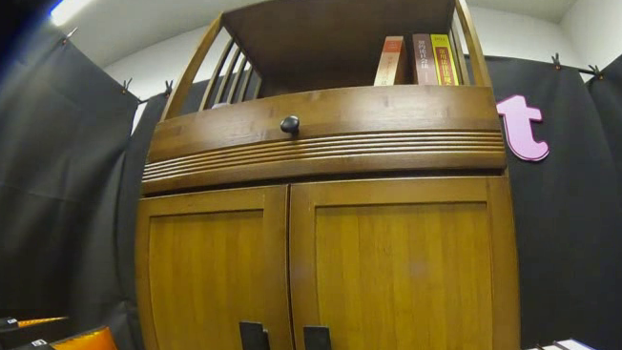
**Question:** Point (345, 334) vs point (477, 127): is the first one nearer the camera? Reply YES or NO.
**Answer:** YES.

**Question:** Point (230, 217) vs point (619, 178): is the first one nearer the camera? Reply YES or NO.
**Answer:** YES.

**Question:** Point (586, 43) vs point (384, 119): is the first one nearer the camera? Reply YES or NO.
**Answer:** NO.

